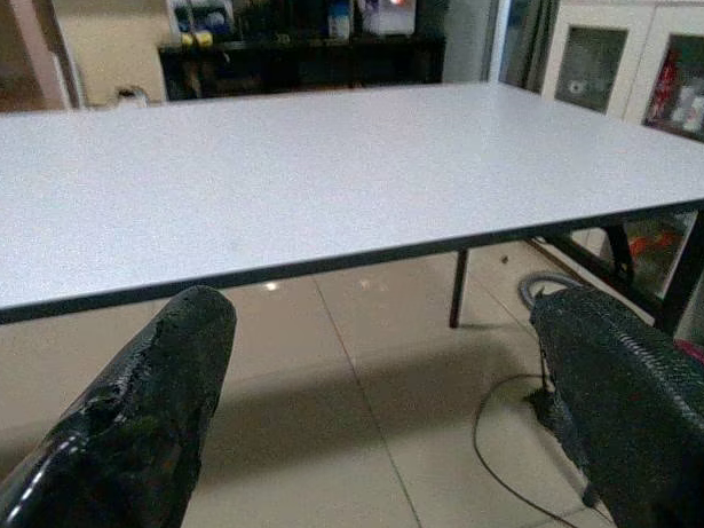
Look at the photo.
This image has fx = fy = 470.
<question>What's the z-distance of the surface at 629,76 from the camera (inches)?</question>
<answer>46.7 inches</answer>
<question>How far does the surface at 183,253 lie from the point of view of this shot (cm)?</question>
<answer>40.4 centimeters</answer>
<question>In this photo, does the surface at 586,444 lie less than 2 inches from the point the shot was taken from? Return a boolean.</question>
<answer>False</answer>
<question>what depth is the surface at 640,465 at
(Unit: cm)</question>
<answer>6.8 centimeters</answer>
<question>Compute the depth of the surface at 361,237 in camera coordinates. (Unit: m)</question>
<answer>0.426 meters</answer>
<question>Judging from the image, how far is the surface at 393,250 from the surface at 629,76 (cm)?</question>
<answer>112.3 centimeters</answer>
